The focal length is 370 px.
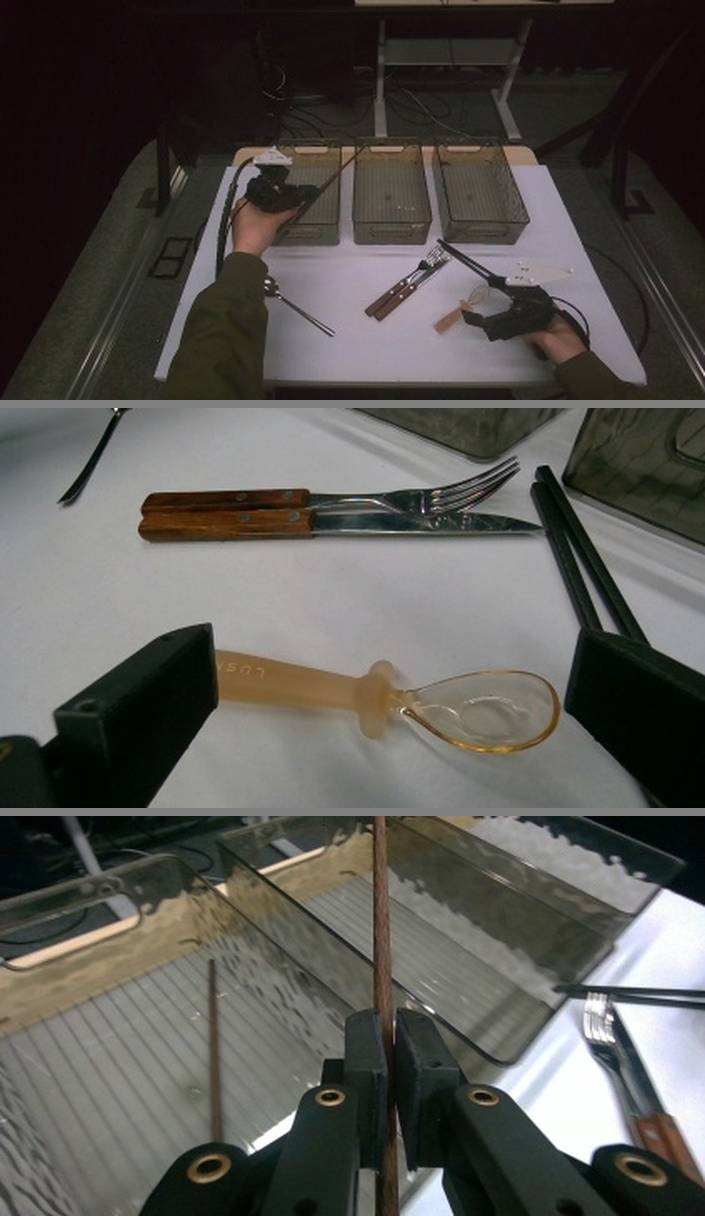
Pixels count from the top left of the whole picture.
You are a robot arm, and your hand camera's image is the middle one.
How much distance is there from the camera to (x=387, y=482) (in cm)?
20.3

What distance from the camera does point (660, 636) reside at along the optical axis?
0.129 metres

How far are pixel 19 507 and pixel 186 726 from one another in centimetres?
27.0

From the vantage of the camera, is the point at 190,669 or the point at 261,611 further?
the point at 261,611

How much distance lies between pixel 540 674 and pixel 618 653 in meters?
0.057

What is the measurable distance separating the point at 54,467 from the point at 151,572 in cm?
17.1

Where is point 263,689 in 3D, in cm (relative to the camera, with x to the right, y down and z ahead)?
(-3.0, 2.7, 12.3)

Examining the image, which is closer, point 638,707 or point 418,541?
point 638,707

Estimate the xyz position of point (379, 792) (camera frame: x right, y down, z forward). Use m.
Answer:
(0.008, 0.056, 0.112)

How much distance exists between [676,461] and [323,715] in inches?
6.38

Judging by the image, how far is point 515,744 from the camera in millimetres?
105

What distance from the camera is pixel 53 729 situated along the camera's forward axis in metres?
0.137

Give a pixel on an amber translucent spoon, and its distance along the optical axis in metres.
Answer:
[392, 699], 0.122 metres

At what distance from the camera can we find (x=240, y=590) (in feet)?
0.557

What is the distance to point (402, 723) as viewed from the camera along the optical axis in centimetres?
12.4

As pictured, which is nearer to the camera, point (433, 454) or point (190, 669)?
point (190, 669)

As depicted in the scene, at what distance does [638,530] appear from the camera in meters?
0.160

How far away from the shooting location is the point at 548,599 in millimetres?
144
